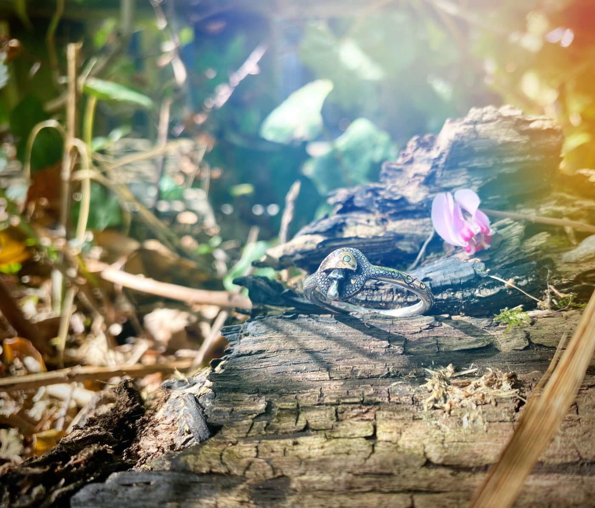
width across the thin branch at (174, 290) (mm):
4
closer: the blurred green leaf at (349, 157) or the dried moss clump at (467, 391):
dried moss clump
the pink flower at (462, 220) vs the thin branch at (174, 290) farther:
thin branch
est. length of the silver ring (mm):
22
